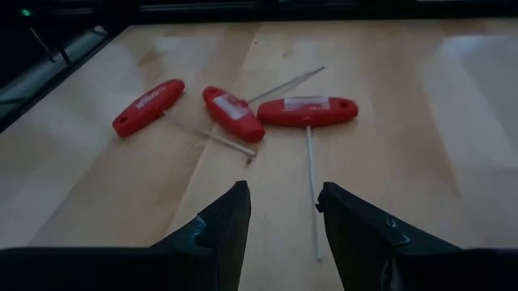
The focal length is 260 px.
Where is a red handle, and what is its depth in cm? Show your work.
Position in the image: (144, 110)
Opposite edges: (115, 130), (183, 84)
Size in pixels = √((183 - 115)² + (130 - 84)²) = 82 px
Real size ≈ 7.5 cm
Distance = focal length · real size / size in pixels = 260 · 7.5 / 82 = 23.8 cm
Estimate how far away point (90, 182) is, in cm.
19.4
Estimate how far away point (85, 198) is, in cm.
18.5
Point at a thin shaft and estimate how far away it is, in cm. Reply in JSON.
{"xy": [299, 79], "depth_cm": 25.6}
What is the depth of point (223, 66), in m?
0.288
